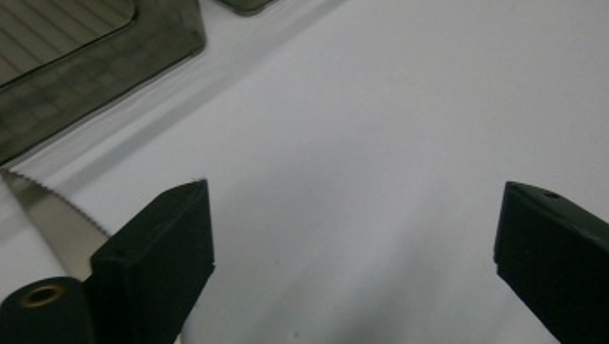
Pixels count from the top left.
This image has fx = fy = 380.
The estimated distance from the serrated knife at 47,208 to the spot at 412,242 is 14.4 cm.
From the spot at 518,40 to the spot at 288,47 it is 13.8 cm.
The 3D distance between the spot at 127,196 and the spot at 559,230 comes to 15.0 cm.
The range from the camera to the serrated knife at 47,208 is 15.0 cm.
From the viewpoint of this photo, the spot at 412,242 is 14.7 cm away.
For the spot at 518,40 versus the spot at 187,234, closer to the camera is the spot at 187,234.
